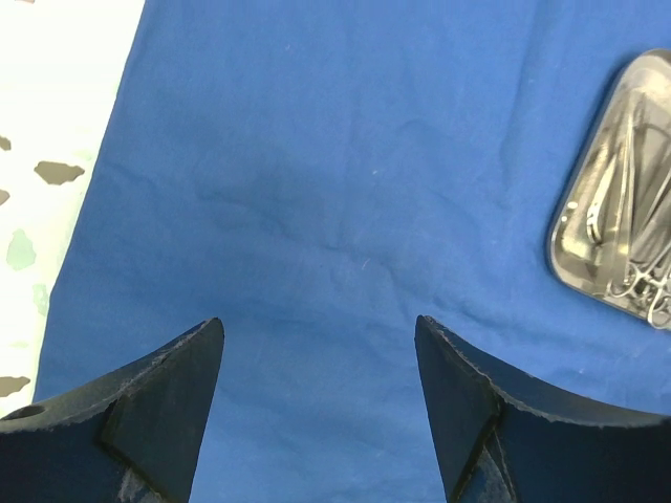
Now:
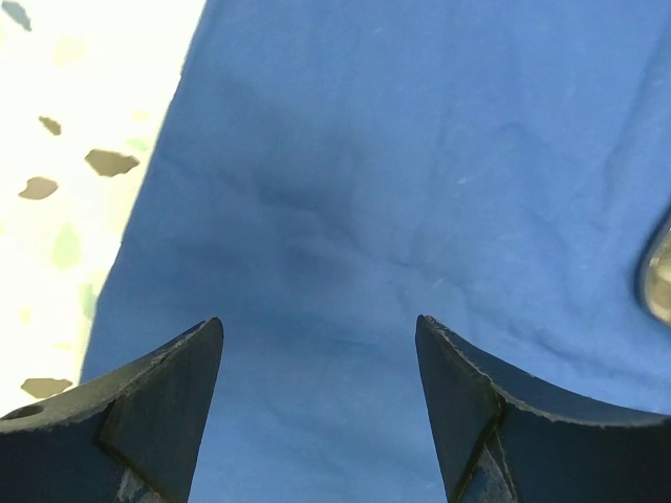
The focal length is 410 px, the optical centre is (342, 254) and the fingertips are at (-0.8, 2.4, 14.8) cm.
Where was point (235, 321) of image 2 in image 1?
[181, 307]
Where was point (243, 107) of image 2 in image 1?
[176, 116]
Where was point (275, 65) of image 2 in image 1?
[201, 80]
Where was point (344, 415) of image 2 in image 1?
[288, 388]
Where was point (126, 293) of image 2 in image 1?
[77, 288]
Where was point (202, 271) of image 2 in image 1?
[147, 264]
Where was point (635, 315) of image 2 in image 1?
[547, 282]
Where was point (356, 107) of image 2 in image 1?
[276, 113]
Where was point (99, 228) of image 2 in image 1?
[49, 232]
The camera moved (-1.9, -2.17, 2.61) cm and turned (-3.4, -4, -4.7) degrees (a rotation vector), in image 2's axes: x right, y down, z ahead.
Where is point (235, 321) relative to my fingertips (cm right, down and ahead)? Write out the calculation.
In image 1: (181, 307)
Lens distortion: small
Without the rotation = (181, 307) rotated by (3.4, 4, 4.7) degrees = (211, 270)
Parallax in y = 270 - 321 = -51 px
Pixels from centre = 270 - 254 = 16 px
Depth = (focal length * move down - pixels from centre * move ahead) / parallax = (410 * (-2.17) - 16 * 2.61) / (-51) = (-889.7 - 41.76) / (-51) = -931.46 / (-51) = 18.3 cm
Right of the camera = (x - centre x) * depth / focal length = (235 - 342) * 18.3 / 410 = -4.8 cm
Down from the camera = (y - centre y) * depth / focal length = (321 - 254) * 18.3 / 410 = 3.0 cm
From the fingertips = (right, down, depth) - fingertips = (-4.8, 3.0, 18.3) - (-0.8, 2.4, 14.8) = (-4.0, 0.6, 3.5) cm
Between the fingers? no
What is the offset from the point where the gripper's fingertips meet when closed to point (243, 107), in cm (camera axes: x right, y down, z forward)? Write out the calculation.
In image 1: (176, 116)
Lens distortion: small
Without the rotation = (176, 116) rotated by (3.4, 4, 4.7) degrees = (218, 80)
Parallax in y = 80 - 107 = -27 px
Pixels from centre = 80 - 254 = -174 px
Depth = (focal length * move down - pixels from centre * move ahead) / parallax = (410 * (-2.17) - (-174) * 2.61) / (-27) = (-889.7 - (-454.14)) / (-27) = -435.56 / (-27) = 16.1 cm
Right of the camera = (x - centre x) * depth / focal length = (243 - 342) * 16.1 / 410 = -3.9 cm
Down from the camera = (y - centre y) * depth / focal length = (107 - 254) * 16.1 / 410 = -5.8 cm
From the fingertips = (right, down, depth) - fingertips = (-3.9, -5.8, 16.1) - (-0.8, 2.4, 14.8) = (-3.1, -8.2, 1.3) cm
Between the fingers? no
